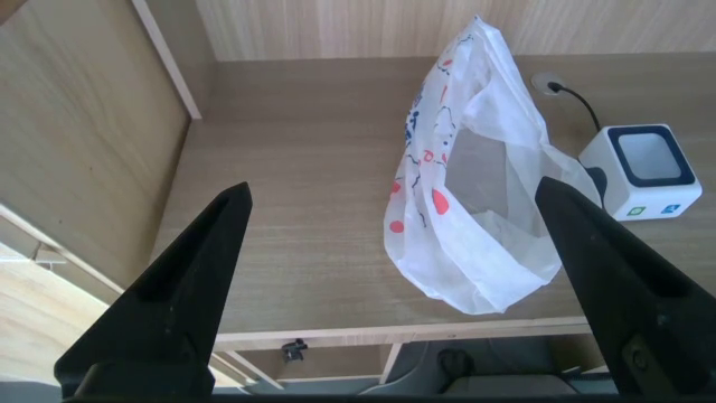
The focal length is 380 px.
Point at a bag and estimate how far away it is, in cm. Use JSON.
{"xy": [476, 191], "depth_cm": 46.4}
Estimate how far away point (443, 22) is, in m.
0.575
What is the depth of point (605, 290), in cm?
9.1
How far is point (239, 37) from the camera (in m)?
0.574
